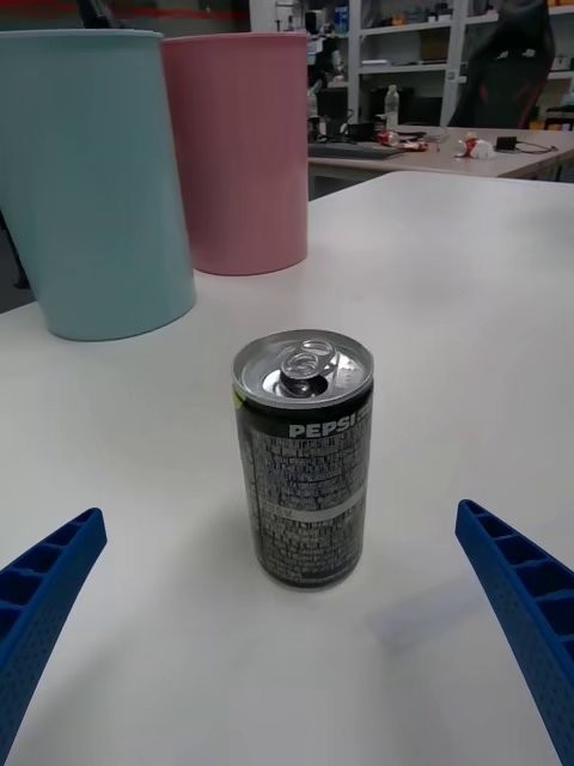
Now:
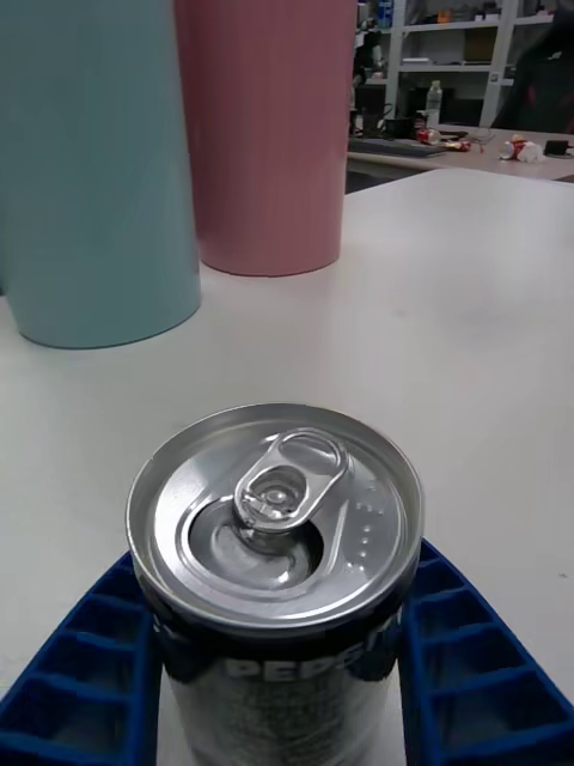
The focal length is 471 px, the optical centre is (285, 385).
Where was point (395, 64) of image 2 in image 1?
[354, 66]
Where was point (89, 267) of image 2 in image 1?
[108, 274]
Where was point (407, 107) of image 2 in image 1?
[369, 107]
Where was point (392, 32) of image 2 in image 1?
[350, 36]
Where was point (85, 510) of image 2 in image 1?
[131, 446]
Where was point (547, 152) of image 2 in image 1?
[497, 148]
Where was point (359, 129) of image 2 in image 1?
[322, 135]
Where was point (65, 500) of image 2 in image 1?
[115, 442]
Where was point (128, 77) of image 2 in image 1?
[133, 127]
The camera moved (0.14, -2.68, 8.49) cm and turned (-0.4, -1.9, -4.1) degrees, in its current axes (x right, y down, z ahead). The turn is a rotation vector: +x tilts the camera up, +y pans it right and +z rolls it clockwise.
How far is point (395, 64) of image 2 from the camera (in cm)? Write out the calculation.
Same point in image 1: (354, 66)
Lens distortion: small
With the camera's turn undone = (354, 66) rotated by (0.4, 1.9, 4.1) degrees = (393, 66)
Disparity in x = 393 - 395 = -2 px, too small to triangulate
Estimated depth ≈ 644.9 cm
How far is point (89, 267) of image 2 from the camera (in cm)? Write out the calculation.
Same point in image 1: (108, 274)
Lens distortion: small
With the camera's turn undone = (108, 274) rotated by (0.4, 1.9, 4.1) degrees = (134, 260)
Disparity in x = 134 - 89 = 45 px
Pixels from centre = 134 - 285 = -151 px
Depth = (focal length · move right - pixels from centre · move ahead) / disparity = (471 · 0.14 - (-151) · 8.49) / 45 = (65.94 - (-1281.99)) / 45 = 1347.93 / 45 = 30.0 cm
